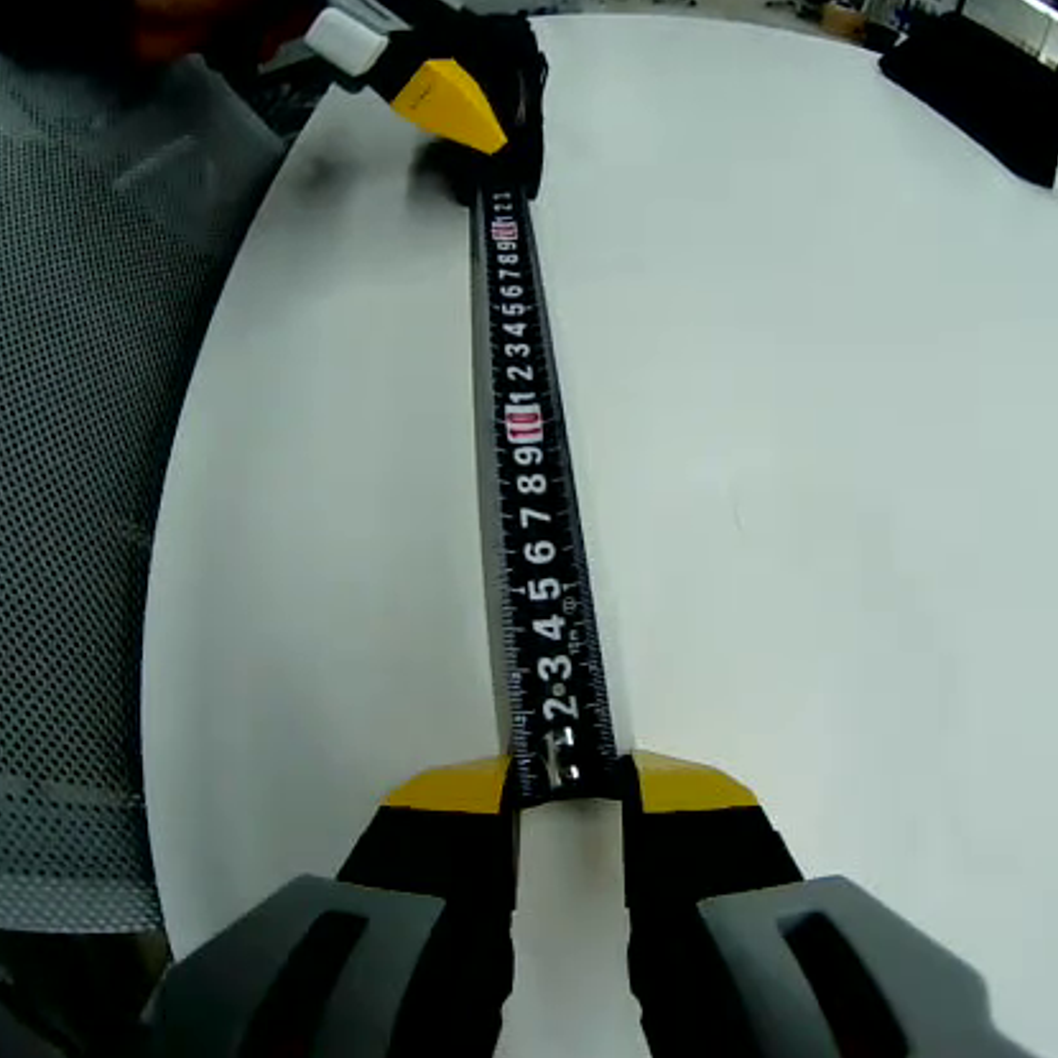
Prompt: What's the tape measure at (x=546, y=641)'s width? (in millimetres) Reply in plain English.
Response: Just about 25 millimetres.

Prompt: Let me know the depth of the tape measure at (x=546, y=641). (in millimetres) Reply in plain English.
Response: Estimated at 129 millimetres.

